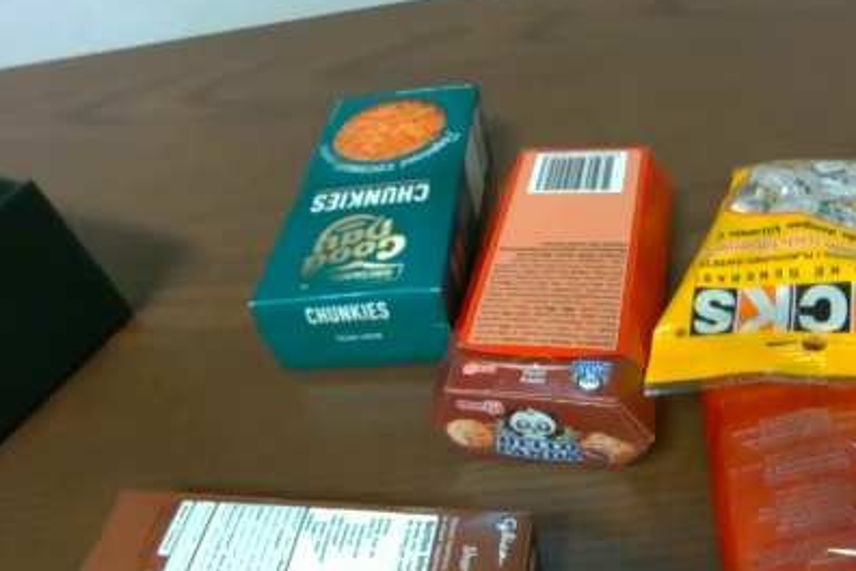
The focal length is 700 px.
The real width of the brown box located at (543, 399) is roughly 7.0 cm.
